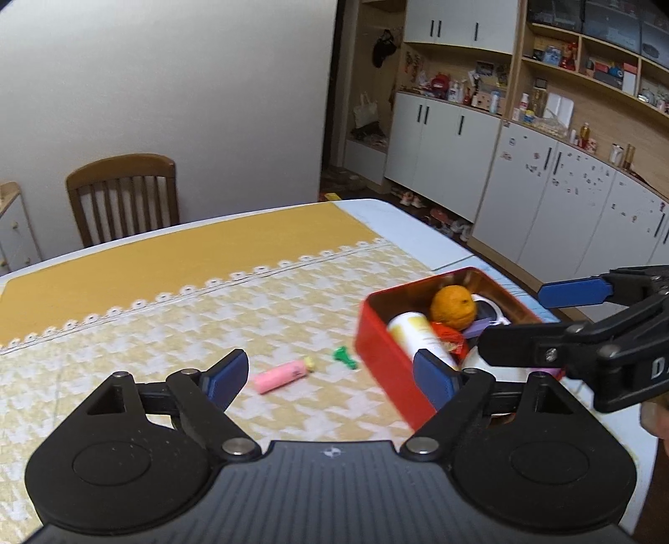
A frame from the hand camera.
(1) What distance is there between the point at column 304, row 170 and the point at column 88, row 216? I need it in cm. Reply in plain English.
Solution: distance from the point at column 304, row 170 to the point at column 88, row 216 is roughly 93.6 cm
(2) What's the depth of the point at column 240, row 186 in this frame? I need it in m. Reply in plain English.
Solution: The distance between the lens and the point at column 240, row 186 is 1.212 m.
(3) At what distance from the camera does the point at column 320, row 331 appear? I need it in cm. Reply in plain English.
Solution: In camera coordinates, the point at column 320, row 331 has a depth of 34.8 cm.
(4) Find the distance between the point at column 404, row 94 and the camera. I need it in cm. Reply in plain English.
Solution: The point at column 404, row 94 has a depth from the camera of 218.8 cm.
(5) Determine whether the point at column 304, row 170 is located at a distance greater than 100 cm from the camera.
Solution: yes
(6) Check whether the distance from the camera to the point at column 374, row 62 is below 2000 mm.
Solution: no
